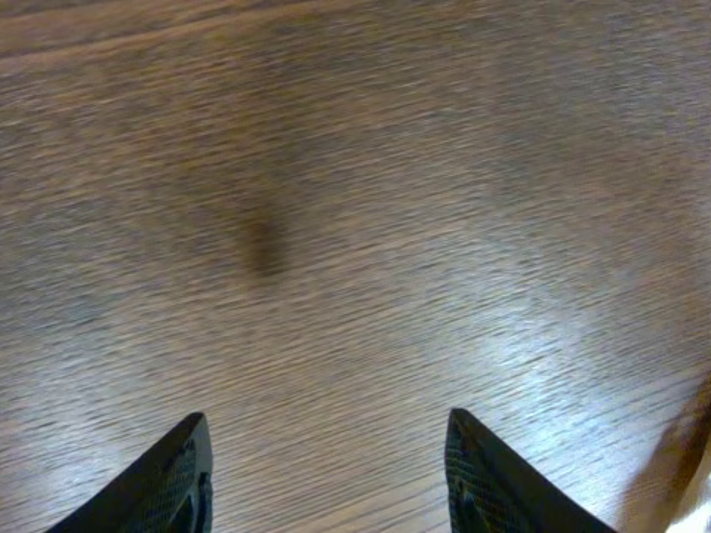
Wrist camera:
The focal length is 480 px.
1. what's the real distance the spot at [525, 447] to the spot at [285, 212]
No need to be exact.
about 0.12 meters
2. Looking at this photo, would you say the spot at [323, 461] is nearer to the camera than the spot at [175, 382]? Return a boolean.
false
3. Which is closer to the camera if you compare the spot at [525, 447] and the spot at [350, 205]?
the spot at [350, 205]
4. I want to know how far the spot at [285, 212] is from the camera. No need to be exact.
about 0.11 meters
5. From the camera, how far is the spot at [316, 430]? No need to be exact.
about 0.14 meters
6. Say the depth of the spot at [434, 305]. No need to be exact.
about 0.13 meters
